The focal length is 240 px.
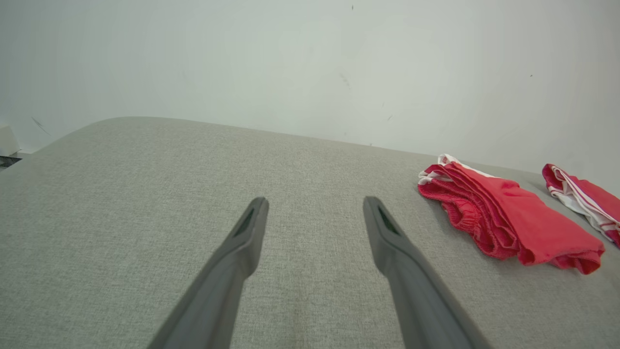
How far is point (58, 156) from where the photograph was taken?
281 mm

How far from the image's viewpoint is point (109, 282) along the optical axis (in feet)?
0.526

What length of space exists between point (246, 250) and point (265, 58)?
24.10 inches

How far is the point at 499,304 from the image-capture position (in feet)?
0.645

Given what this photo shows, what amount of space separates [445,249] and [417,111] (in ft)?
1.805

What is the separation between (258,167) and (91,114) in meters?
0.676

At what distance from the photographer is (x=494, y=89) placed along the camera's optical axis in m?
0.667

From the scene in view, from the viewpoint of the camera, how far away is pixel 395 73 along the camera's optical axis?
24.94 inches

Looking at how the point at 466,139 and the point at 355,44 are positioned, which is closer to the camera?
the point at 355,44

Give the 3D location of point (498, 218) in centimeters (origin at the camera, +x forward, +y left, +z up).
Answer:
(22.7, -18.8, -5.1)

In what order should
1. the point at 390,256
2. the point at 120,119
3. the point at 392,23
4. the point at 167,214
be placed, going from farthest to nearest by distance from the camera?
the point at 392,23
the point at 120,119
the point at 167,214
the point at 390,256

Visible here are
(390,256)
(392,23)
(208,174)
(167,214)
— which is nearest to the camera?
(390,256)

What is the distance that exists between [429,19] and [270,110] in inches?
18.27

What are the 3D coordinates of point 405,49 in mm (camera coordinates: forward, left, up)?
(605, -252, 303)

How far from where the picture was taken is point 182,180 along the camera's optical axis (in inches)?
10.32

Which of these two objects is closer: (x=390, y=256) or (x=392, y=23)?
(x=390, y=256)

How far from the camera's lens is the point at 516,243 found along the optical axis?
210 mm

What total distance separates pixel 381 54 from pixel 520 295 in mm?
574

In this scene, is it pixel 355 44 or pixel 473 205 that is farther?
pixel 355 44

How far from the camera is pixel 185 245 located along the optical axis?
194mm

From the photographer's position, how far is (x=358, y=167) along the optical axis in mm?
346

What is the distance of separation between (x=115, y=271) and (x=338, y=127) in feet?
2.036

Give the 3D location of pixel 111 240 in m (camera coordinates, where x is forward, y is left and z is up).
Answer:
(0.187, 0.159, -0.060)
